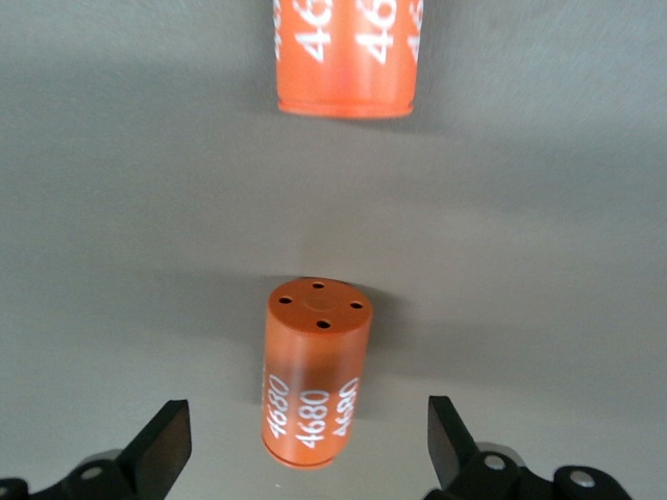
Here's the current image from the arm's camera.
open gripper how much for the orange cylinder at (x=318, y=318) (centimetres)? ~4.2 centimetres.
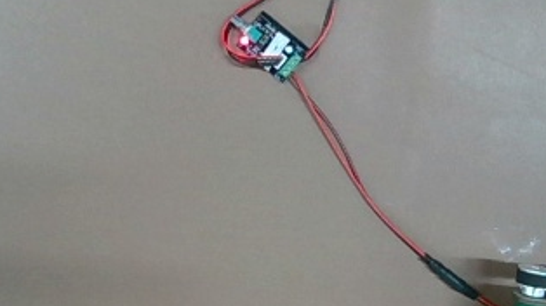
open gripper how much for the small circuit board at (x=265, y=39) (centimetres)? ~3.5 centimetres.
